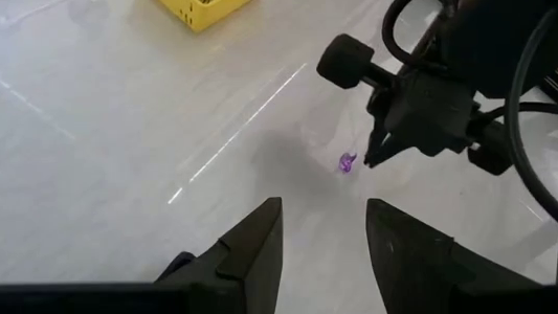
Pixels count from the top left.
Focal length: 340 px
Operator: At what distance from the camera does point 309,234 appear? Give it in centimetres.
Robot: 34.3cm.
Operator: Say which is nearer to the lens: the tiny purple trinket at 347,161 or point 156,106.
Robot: Looks like point 156,106.
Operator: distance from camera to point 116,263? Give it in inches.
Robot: Around 10.9in.
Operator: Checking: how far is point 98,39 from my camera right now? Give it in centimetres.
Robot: The camera is 34.8cm from point 98,39.
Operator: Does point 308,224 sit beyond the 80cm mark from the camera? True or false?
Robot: false
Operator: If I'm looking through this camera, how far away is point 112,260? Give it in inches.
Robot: 10.9in from the camera.
